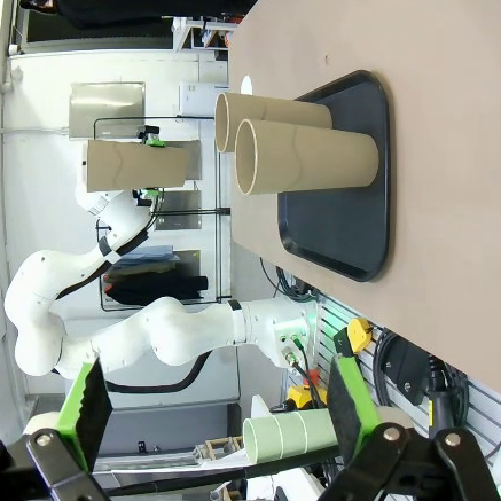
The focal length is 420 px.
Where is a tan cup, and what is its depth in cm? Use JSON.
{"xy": [281, 156], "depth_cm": 42.5}
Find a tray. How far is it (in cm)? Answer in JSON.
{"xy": [337, 227], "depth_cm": 57.2}
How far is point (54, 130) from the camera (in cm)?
398.3
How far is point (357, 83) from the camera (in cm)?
47.7
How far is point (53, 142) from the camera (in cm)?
399.8
